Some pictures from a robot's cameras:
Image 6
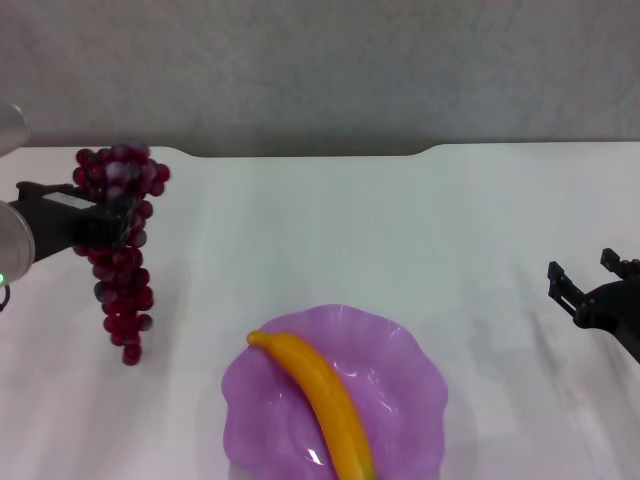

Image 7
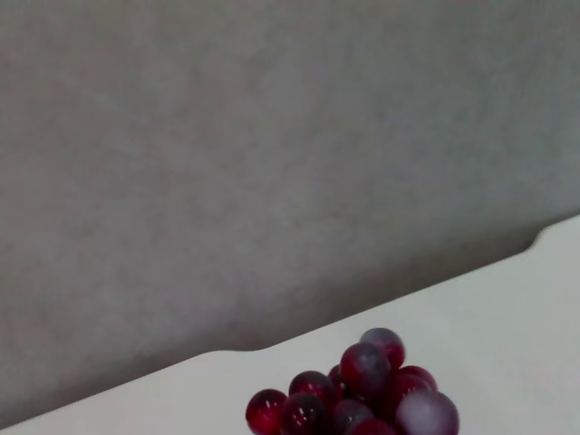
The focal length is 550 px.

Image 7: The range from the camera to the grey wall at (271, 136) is 45.8 cm.
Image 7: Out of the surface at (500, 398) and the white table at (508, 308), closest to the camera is the surface at (500, 398).
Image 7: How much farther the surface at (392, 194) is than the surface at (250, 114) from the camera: 8.9 cm.
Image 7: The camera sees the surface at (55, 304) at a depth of 47.1 cm.
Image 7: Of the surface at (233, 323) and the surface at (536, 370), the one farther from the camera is the surface at (233, 323).
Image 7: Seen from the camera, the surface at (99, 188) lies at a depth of 43.3 cm.
